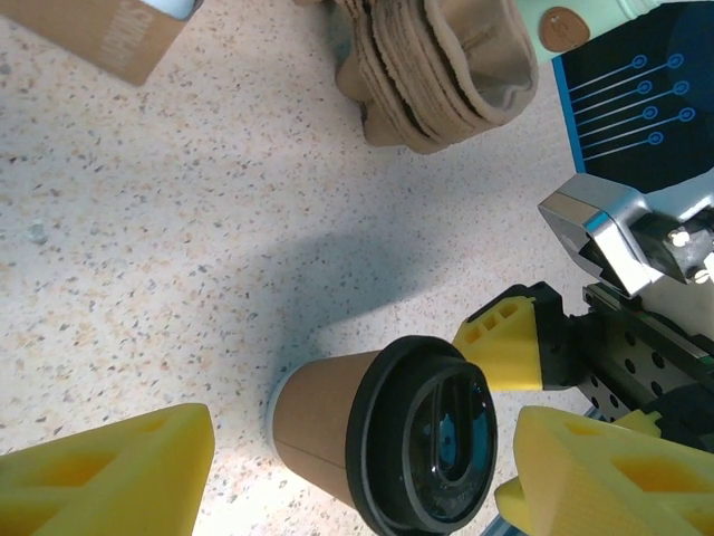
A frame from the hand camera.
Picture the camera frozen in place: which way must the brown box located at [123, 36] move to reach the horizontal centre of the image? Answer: right
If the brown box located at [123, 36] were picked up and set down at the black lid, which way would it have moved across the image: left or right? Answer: right
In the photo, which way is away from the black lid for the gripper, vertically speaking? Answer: up
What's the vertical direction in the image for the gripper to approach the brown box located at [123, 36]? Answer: up
